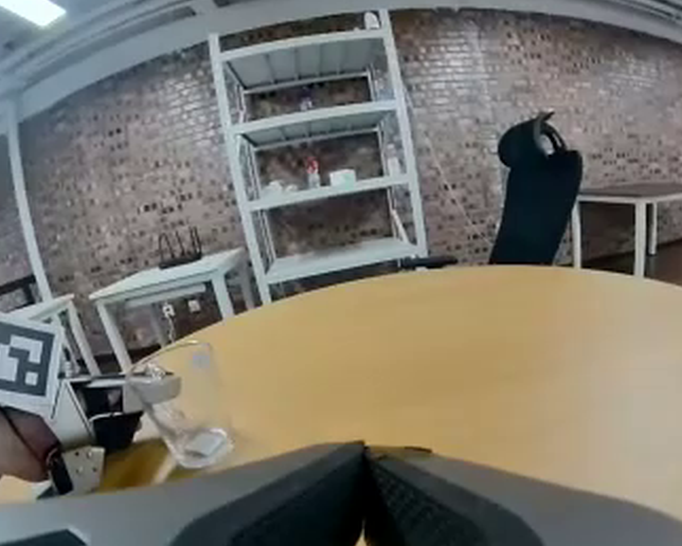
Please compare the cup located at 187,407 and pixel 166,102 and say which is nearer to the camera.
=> The cup located at 187,407
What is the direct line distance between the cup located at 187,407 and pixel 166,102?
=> 265 cm
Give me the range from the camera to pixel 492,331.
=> 41 cm
